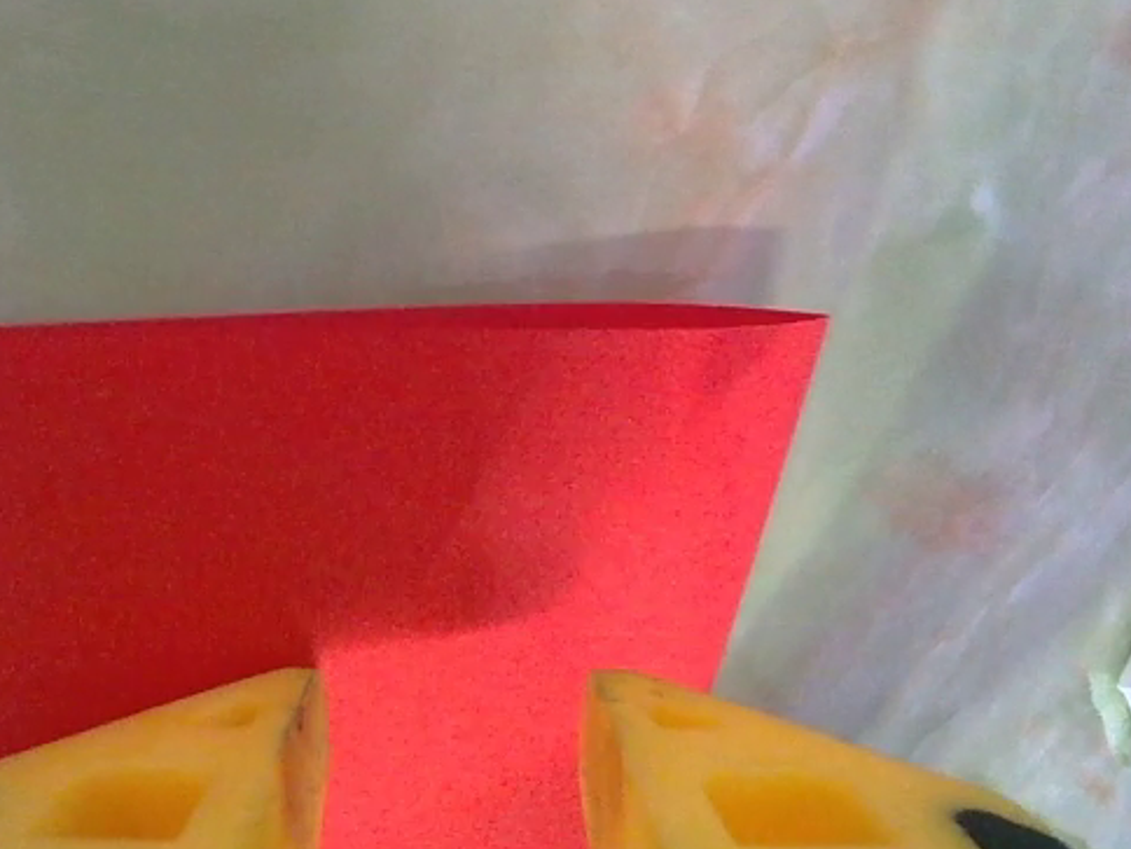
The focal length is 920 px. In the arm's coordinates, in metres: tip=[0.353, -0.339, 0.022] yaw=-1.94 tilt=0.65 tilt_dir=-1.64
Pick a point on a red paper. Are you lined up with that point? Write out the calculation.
Red paper: at (459, 508)
Where the gripper would land if lowered vertically: (422, 630)
Error right in the image ≈ 0.004 m
Error up in the image ≈ 0.014 m
Image right, in the arm's axes = (cos(yaw), sin(yaw)) = (cos(-1.94), sin(-1.94)) = (-0.361, -0.933)
Image up, in the arm's axes = (-sin(yaw), cos(yaw)) = (0.933, -0.361)
Move = error right × image right + error up × image up = 0.004 × (-0.361, -0.933) + 0.014 × (0.933, -0.361) = (0.012, -0.009) m
New position = tip + move = (0.353, -0.339) + (0.012, -0.009) = (0.365, -0.348) m
Distance to move = √(0.012² + (-0.009)²) = 0.015 m
Lined up (within 0.02 m)? 0.015 < 0.02, so yes
